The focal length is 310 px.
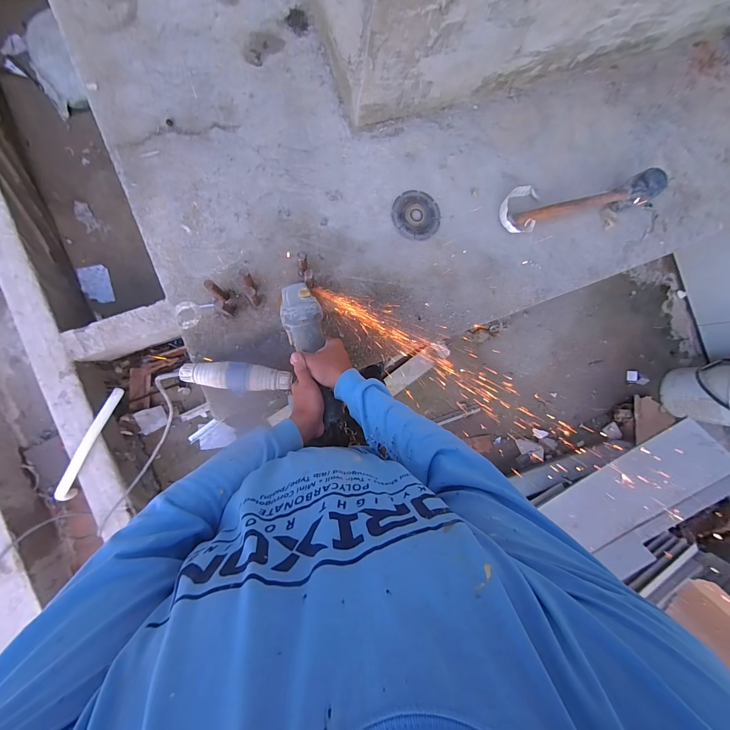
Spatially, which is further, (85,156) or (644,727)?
(85,156)

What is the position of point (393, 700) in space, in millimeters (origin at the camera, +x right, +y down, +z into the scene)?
(14, 159, 147)

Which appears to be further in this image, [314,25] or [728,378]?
[728,378]

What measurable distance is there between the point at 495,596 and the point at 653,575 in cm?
142.8

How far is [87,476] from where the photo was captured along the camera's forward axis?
105.7cm

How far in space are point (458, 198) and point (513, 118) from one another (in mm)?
230

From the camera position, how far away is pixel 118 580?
10.05 inches

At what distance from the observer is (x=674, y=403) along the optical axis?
1.38 metres

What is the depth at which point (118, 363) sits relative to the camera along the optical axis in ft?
4.13

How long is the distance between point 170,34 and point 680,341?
2.06m

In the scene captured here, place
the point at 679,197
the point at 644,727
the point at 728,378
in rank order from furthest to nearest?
1. the point at 728,378
2. the point at 679,197
3. the point at 644,727

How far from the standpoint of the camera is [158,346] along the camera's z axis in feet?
3.86

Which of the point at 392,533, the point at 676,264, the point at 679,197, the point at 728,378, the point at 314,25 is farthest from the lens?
the point at 676,264

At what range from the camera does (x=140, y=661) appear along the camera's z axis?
0.610 feet

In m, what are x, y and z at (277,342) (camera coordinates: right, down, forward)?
(-0.175, -0.044, 0.625)

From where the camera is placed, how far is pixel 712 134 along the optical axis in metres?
0.74

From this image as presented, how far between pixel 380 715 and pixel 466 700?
41mm

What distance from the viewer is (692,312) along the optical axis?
1367mm

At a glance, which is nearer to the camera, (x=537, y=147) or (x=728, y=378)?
(x=537, y=147)

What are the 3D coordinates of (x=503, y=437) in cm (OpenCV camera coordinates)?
(63.7, 33.3, 143.8)

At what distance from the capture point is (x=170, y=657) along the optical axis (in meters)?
0.17

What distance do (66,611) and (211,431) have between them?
1.16 m

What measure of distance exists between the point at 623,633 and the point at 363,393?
1.158 ft
